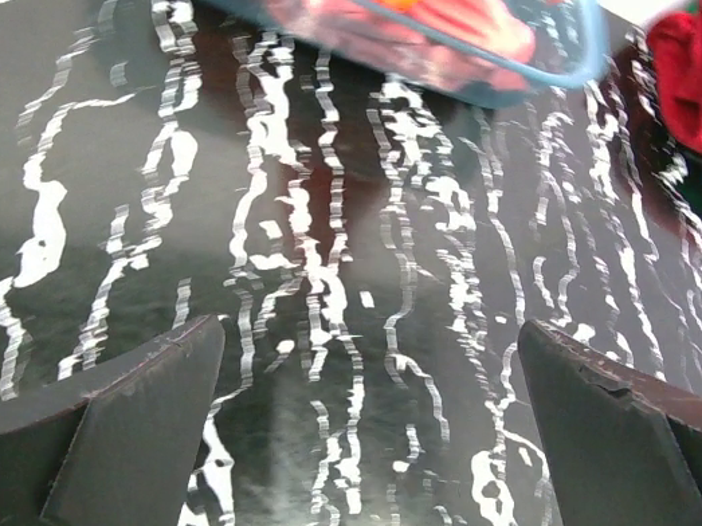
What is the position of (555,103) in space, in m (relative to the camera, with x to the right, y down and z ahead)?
(0.191, -0.149, 0.481)

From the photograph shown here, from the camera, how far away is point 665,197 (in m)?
0.508

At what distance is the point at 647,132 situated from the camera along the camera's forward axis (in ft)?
1.777

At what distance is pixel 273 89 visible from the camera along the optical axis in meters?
0.339

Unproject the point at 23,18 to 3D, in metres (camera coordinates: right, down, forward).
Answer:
(-0.172, -0.129, 0.283)

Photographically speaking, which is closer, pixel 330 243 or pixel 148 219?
pixel 148 219

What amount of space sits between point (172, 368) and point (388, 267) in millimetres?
218

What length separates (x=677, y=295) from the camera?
17.88 inches

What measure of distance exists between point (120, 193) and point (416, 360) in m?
0.185

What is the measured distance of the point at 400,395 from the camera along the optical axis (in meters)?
0.296

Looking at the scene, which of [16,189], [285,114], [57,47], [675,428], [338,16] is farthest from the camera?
[285,114]

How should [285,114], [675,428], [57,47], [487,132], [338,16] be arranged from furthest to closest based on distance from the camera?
[487,132], [285,114], [338,16], [57,47], [675,428]

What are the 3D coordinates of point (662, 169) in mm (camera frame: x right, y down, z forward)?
(324, -97, 527)

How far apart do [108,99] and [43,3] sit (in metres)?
0.065

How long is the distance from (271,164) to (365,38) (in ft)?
0.343

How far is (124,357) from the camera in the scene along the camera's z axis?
112 millimetres

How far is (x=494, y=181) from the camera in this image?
40.1 centimetres

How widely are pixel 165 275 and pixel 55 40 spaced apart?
0.143 meters

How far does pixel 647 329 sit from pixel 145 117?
0.402 metres

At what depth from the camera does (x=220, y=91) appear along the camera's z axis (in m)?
0.320

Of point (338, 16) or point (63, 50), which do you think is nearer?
point (63, 50)

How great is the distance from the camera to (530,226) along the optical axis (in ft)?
1.313

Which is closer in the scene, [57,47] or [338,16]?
[57,47]
